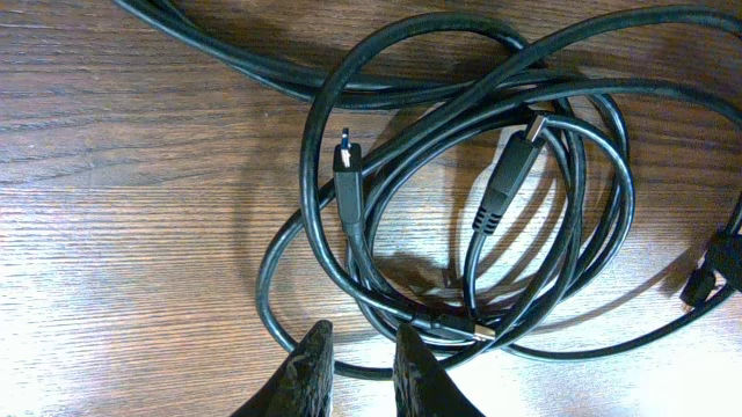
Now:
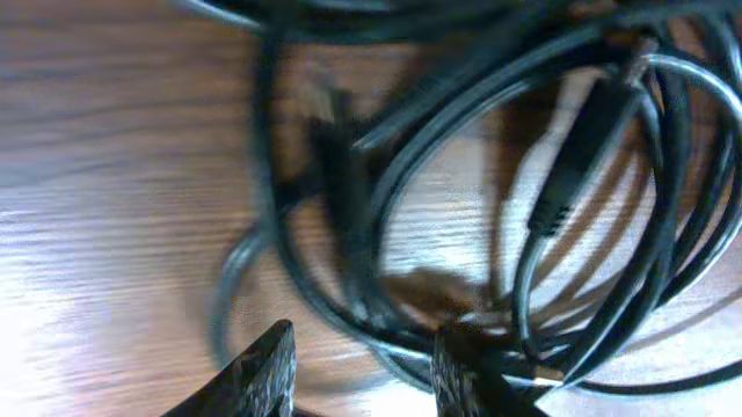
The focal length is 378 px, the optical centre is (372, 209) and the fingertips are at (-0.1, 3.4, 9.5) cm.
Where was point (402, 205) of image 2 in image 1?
[387, 208]
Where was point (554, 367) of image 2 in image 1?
[490, 328]
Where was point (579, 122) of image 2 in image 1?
[500, 161]
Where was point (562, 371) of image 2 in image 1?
[495, 331]
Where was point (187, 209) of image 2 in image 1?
[247, 204]
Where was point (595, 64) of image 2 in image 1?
[517, 123]
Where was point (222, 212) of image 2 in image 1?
[268, 207]
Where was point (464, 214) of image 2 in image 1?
[431, 216]
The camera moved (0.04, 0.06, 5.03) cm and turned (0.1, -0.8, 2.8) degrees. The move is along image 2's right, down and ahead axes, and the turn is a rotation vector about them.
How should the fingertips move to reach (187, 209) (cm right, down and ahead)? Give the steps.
Same point in image 1: (247, 204)
Lens distortion: small
Corrected for the turn = (247, 204) rotated by (-0.1, 0.8, -2.8) degrees = (253, 211)
Parallax in x = 253 - 187 = 66 px
Pixels from centre = 253 - 372 = -119 px
Depth = (focal length × move right - pixels from centre × move ahead) / parallax = (378 × 0.04 - (-119) × 5.03) / 66 = (15.12 - (-598.57)) / 66 = 613.69 / 66 = 9.3 cm
Right of the camera = (x - centre x) × depth / focal length = (187 - 372) × 9.3 / 378 = -4.6 cm
Down from the camera = (y - centre y) × depth / focal length = (209 - 209) × 9.3 / 378 = 0.0 cm
From the fingertips = (right, down, depth) - fingertips = (-4.6, 0.0, 9.3) - (-0.1, 3.4, 9.5) = (-4.5, -3.4, -0.2) cm
Is that point where the fingertips would close? no
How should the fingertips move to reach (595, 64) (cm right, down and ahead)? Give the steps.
Same point in image 1: (517, 123)
Lens distortion: small
Corrected for the turn = (517, 123) rotated by (-0.1, 0.8, -2.8) degrees = (519, 116)
Parallax in x = 519 - 595 = -76 px
Pixels from centre = 519 - 372 = 147 px
Depth = (focal length × move right - pixels from centre × move ahead) / parallax = (378 × 0.04 - 147 × 5.03) / (-76) = (15.12 - 739.41) / (-76) = -724.29 / (-76) = 9.5 cm
Right of the camera = (x - centre x) × depth / focal length = (595 - 372) × 9.5 / 378 = 5.6 cm
Down from the camera = (y - centre y) × depth / focal length = (64 - 209) × 9.5 / 378 = -3.6 cm
From the fingertips = (right, down, depth) - fingertips = (5.6, -3.6, 9.5) - (-0.1, 3.4, 9.5) = (5.7, -7.0, 0.0) cm
Is that point where the fingertips would close? no
